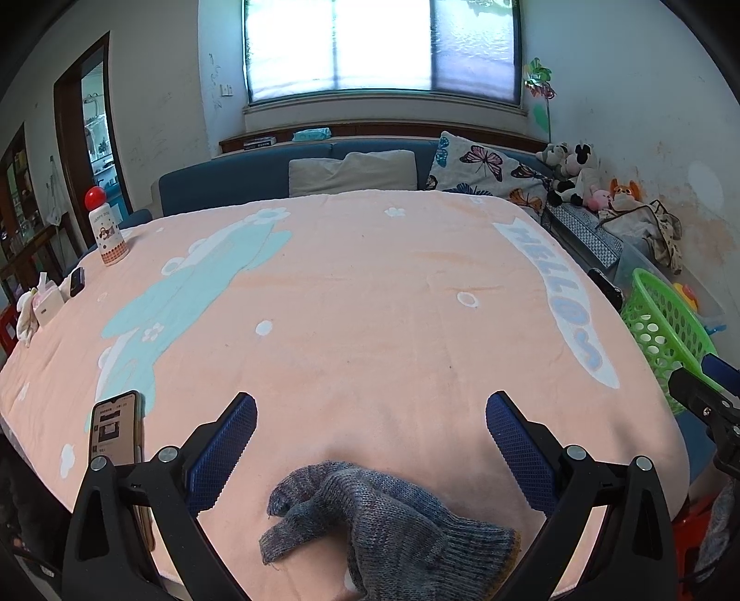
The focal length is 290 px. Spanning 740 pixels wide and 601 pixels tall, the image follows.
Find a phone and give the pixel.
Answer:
(115,430)

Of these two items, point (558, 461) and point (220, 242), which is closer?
point (558, 461)

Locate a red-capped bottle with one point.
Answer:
(107,227)

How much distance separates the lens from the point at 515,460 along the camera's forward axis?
2.97 inches

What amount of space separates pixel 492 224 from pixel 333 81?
1.85 m

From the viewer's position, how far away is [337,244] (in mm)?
419

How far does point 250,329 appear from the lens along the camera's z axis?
287 mm

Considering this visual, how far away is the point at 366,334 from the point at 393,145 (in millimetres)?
1201

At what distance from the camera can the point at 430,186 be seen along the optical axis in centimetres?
116.5

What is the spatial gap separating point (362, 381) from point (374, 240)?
25.7cm

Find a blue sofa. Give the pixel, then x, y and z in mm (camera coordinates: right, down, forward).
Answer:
(222,183), at (-755, -676, 1215)

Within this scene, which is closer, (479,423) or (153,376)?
(479,423)

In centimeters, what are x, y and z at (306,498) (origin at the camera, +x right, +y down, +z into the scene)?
(-4.0, 11.8, 15.2)

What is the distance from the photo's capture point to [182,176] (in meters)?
1.19

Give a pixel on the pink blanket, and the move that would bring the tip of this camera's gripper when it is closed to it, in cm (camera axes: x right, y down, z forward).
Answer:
[370, 301], offset (0.2, -5.0, 18.6)

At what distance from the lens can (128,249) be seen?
0.48 metres

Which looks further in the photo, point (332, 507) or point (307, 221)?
point (307, 221)

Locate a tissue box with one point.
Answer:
(46, 304)

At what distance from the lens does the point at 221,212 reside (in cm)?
58.9

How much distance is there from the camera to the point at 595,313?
0.956ft

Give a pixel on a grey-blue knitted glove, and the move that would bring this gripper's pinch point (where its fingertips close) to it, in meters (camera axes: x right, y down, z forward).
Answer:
(370,517), offset (0.001, 0.064, -0.017)

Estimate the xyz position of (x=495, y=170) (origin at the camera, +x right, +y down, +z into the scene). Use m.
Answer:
(0.566, -0.647, 1.069)

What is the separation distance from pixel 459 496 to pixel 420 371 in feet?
0.37
